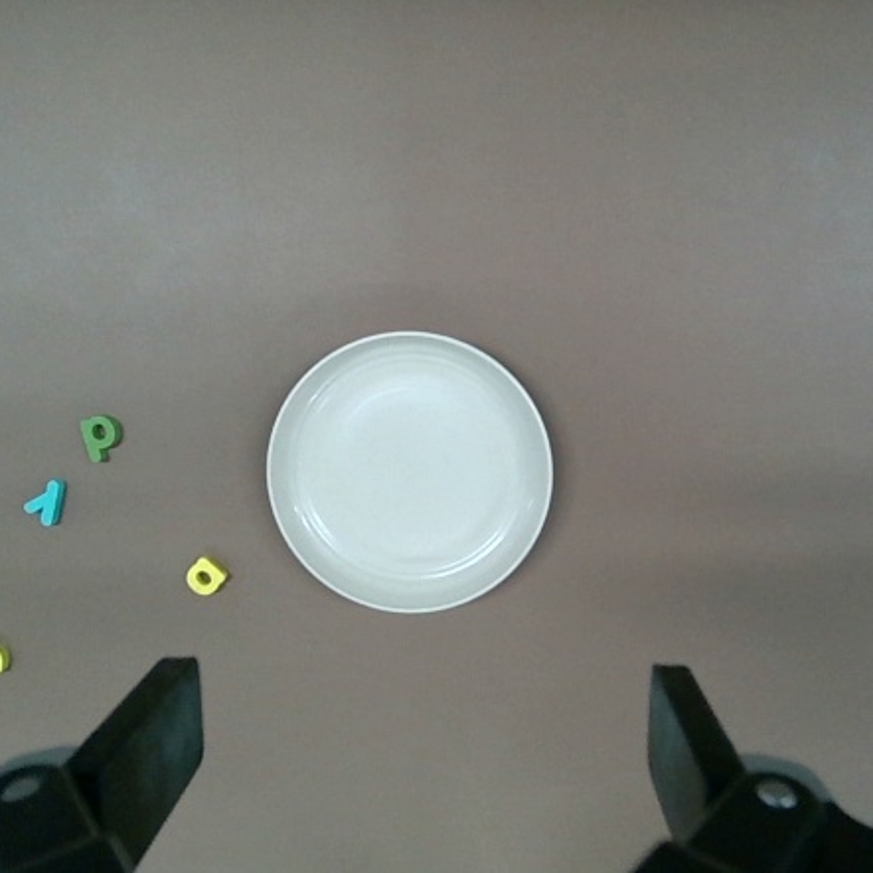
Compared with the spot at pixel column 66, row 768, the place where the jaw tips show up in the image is higher.
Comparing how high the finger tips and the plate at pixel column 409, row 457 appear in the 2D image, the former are lower.
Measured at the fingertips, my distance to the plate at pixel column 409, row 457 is 0.39 m.
